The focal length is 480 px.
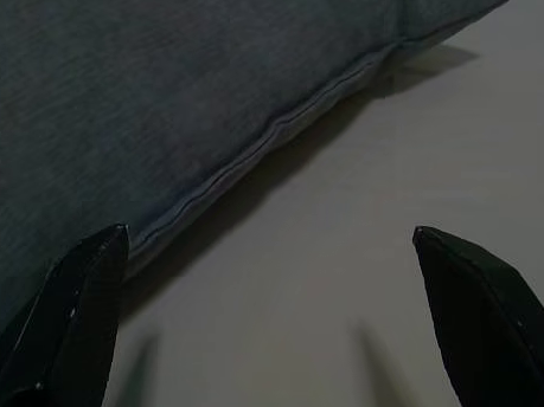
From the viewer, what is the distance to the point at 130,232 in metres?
0.15

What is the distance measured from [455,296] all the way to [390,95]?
207 millimetres

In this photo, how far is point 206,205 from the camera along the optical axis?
0.585ft

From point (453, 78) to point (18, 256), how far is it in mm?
270

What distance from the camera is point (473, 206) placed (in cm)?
22.0

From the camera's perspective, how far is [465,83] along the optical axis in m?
0.30

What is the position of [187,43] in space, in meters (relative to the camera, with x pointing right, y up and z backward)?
(-0.030, 0.057, -0.166)

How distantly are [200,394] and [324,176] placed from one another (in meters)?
0.12

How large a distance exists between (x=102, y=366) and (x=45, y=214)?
56 millimetres

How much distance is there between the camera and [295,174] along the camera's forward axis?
235 millimetres

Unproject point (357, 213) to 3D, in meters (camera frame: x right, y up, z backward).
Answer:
(0.038, -0.004, -0.220)

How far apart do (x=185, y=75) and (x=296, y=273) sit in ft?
0.29

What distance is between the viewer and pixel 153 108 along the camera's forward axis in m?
0.15

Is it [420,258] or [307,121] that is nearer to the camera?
[420,258]

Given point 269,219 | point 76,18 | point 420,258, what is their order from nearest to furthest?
point 420,258, point 76,18, point 269,219

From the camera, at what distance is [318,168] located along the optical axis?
239 millimetres

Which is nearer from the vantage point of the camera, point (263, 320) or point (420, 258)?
point (420, 258)

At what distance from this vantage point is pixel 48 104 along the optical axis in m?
0.14

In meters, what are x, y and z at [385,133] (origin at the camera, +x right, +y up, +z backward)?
(0.060, 0.038, -0.260)

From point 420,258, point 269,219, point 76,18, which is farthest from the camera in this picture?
point 269,219

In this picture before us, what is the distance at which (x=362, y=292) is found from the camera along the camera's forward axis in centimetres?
18.9

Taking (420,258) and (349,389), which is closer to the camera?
(420,258)

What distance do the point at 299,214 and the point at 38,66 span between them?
124 millimetres
